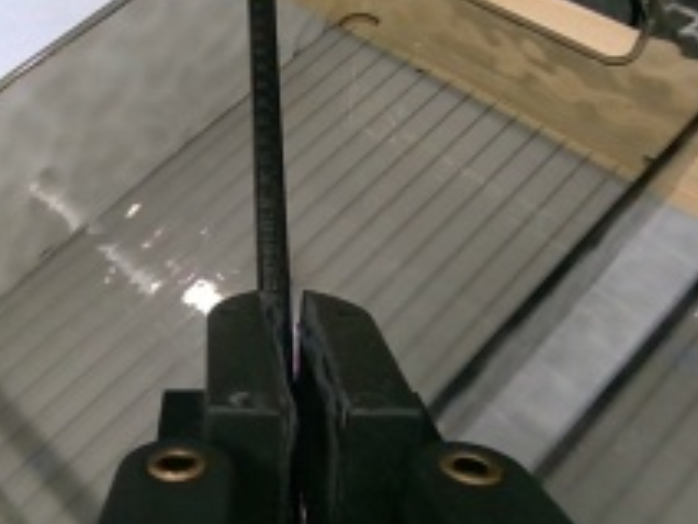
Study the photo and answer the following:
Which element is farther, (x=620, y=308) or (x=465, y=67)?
(x=465, y=67)

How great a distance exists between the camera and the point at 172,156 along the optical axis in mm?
278

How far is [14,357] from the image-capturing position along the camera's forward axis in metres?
0.229

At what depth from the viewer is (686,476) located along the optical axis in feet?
0.717

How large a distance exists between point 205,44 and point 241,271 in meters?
0.086

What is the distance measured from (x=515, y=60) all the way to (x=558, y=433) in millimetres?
142

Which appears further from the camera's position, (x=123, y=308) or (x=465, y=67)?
(x=465, y=67)

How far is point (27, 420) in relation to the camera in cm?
21.7

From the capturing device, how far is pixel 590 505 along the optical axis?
8.35 inches

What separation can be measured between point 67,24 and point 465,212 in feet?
0.678

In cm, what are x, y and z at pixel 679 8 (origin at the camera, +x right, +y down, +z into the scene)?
(9.6, -7.5, 24.0)

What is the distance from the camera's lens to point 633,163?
279 mm

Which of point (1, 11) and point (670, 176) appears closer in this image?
point (670, 176)

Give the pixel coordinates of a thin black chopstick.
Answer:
(265, 113)

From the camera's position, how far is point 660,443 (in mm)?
223

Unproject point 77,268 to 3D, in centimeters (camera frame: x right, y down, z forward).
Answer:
(-9.9, 0.2, 25.0)

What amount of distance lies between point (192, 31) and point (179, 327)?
0.106m

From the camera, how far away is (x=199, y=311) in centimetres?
24.1
